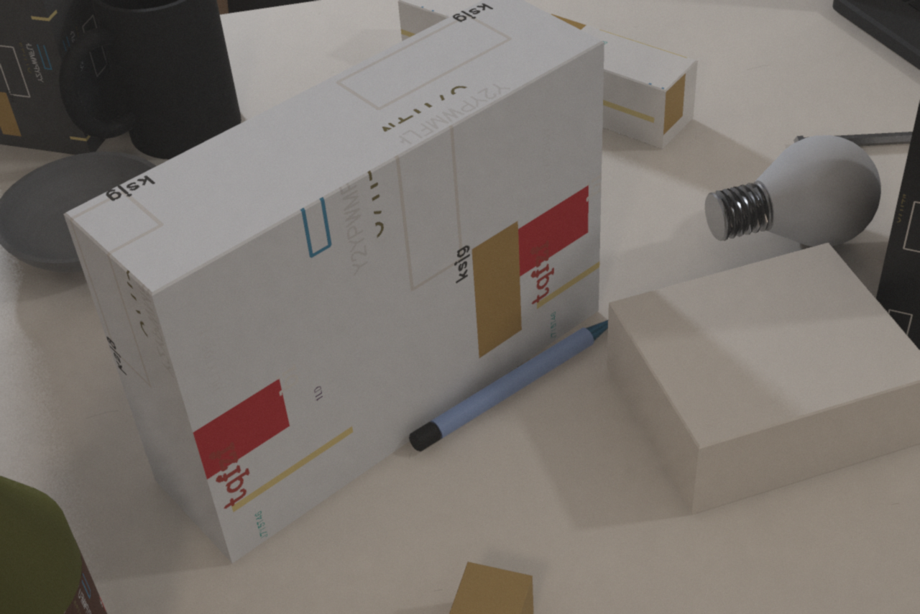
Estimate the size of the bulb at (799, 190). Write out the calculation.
True size ≈ 8.0 cm
Edge pixels: (716, 190), (880, 190)
Size in the image = 880 - 716 = 164 px
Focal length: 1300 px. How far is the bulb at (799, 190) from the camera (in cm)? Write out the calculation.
Distance = focal length * true size / size in the image = 1300 * 8.0 / 164 = 63.4 cm
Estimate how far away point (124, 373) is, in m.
0.530
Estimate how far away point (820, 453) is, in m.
0.556
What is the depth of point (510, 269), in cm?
58.0
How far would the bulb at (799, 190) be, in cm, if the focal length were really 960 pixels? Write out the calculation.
Distance = focal length * true size / size in the image = 960 * 8.0 / 164 = 46.8 cm
